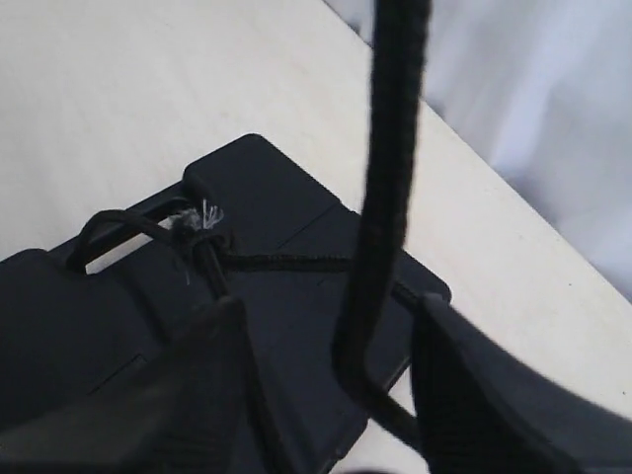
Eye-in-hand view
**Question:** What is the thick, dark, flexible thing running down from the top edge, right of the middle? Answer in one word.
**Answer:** Cord

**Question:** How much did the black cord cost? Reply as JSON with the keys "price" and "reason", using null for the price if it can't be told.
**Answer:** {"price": null, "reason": "The photo doesn't show what it cost."}

**Question:** From the viewpoint of this shot, is the spot at column 620, row 223 under 1000 mm away?
**Answer:** Yes.

**Question:** Does the gap between the lens and the spot at column 614, row 312 exceed 740 mm?
**Answer:** No.

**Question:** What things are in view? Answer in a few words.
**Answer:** Black box-like object, black cord, pale surface, whitish backdrop, dark gripper fingers

